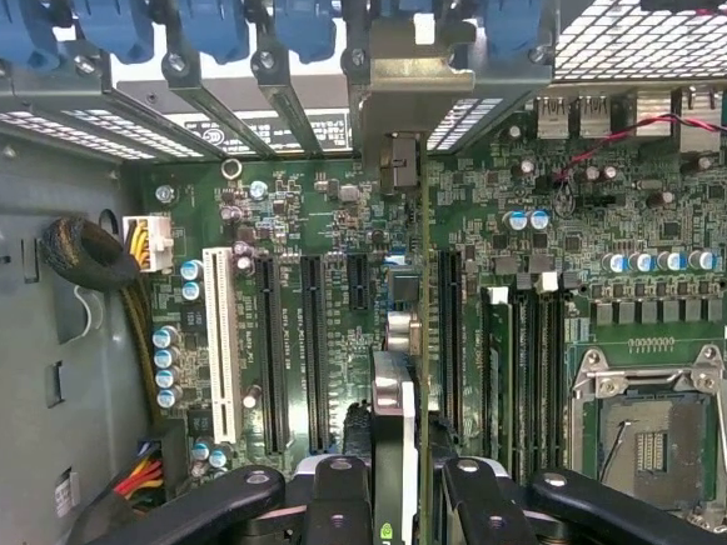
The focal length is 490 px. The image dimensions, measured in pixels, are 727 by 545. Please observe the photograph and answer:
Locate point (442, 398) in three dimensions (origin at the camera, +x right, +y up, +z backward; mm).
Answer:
(36, -58, -227)

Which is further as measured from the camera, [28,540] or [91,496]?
[91,496]

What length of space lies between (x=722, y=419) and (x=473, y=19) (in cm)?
22.2

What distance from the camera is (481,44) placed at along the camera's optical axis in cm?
11.0

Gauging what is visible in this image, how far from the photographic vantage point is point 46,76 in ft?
0.36

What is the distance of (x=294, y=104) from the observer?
13.3 centimetres

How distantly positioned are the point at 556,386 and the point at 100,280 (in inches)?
7.67

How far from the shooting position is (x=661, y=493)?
0.23 meters

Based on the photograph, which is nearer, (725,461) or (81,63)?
(81,63)

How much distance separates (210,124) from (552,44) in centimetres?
10.0

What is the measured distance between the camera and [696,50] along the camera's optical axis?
153 millimetres

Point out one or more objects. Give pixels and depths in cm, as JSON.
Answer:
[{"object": "green motherboard", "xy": [348, 208], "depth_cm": 22.2}, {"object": "gpu", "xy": [396, 438], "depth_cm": 12.7}]

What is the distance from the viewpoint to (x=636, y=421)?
22.8cm

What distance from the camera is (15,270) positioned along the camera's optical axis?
0.15 m

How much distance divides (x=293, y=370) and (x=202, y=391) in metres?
0.04

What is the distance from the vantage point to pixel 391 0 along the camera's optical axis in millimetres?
103

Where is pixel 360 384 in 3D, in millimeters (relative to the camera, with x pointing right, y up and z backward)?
(-1, -52, -227)
